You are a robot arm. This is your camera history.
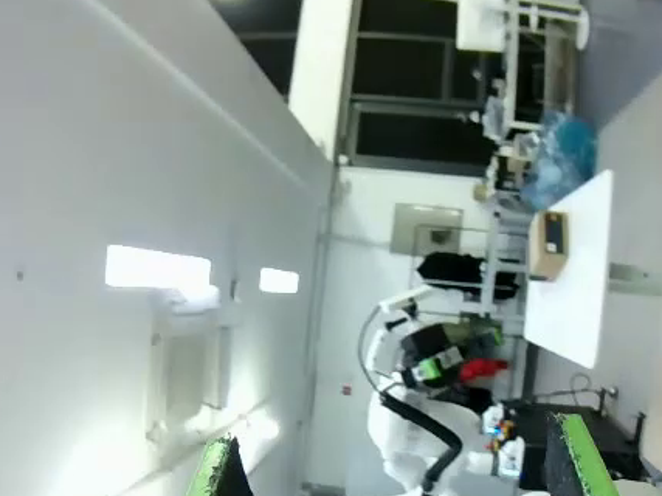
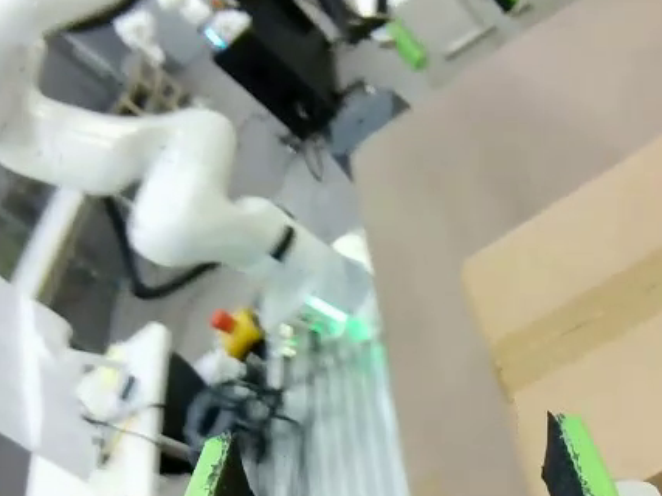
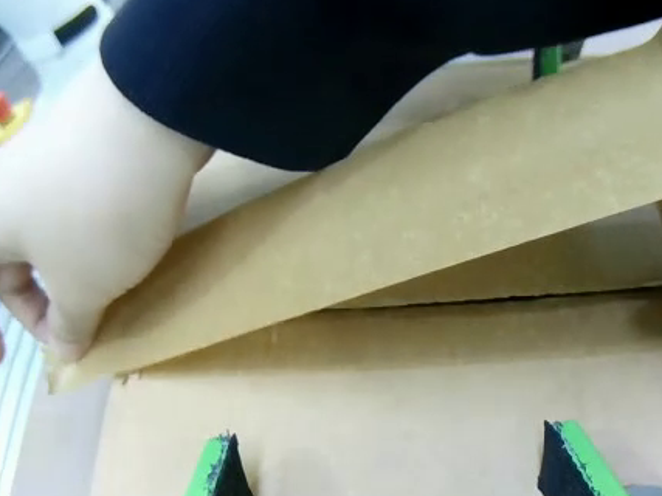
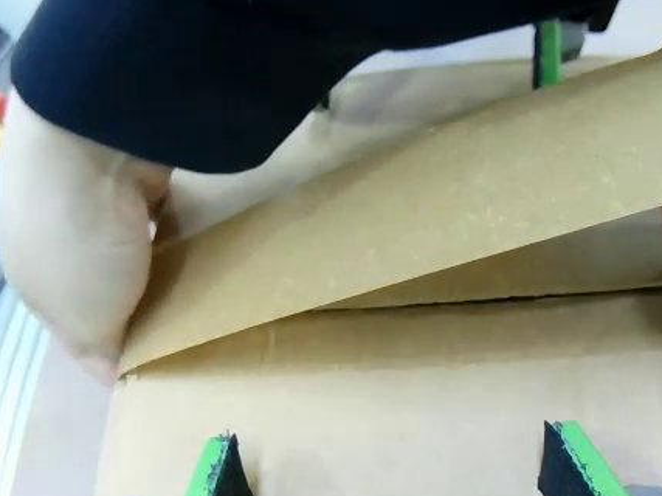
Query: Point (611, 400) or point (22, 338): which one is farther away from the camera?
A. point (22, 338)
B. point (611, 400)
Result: A
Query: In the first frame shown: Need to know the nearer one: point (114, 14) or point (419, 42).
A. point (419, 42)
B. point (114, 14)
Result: B
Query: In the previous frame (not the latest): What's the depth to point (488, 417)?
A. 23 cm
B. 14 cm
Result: B
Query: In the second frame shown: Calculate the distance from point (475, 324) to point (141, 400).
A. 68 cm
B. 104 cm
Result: A
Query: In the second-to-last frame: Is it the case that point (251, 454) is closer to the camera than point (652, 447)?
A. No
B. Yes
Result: A
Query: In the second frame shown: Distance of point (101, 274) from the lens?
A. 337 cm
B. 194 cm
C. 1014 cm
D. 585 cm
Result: A
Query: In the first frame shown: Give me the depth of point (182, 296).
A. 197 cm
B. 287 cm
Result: B
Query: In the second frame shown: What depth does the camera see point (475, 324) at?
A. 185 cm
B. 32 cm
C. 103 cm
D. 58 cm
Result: D
